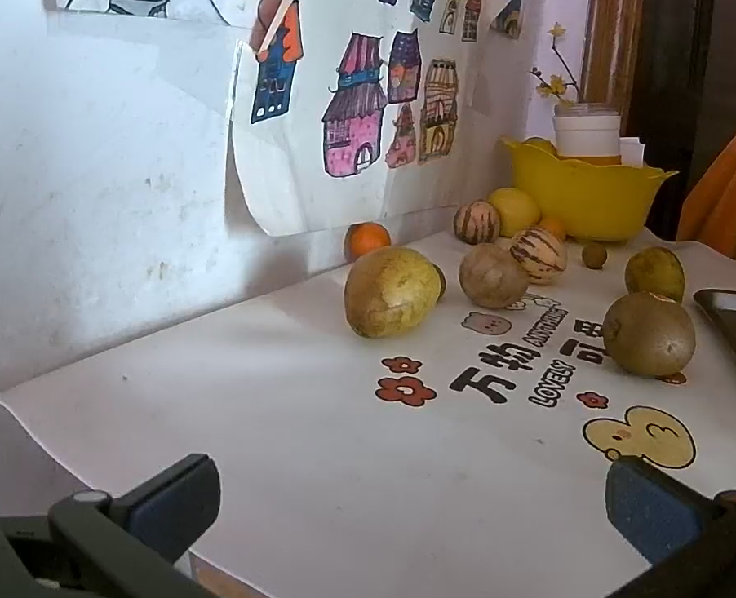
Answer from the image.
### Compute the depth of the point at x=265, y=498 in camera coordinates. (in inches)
approximately 8.6 inches

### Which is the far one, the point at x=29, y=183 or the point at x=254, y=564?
the point at x=29, y=183

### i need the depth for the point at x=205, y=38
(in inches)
approximately 12.2 inches

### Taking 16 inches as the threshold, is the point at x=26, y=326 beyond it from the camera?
nope

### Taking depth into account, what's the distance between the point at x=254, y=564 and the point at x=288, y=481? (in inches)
approximately 1.9 inches

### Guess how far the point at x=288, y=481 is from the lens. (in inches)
approximately 9.0 inches

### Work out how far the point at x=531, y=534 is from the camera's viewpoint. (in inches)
approximately 8.3 inches

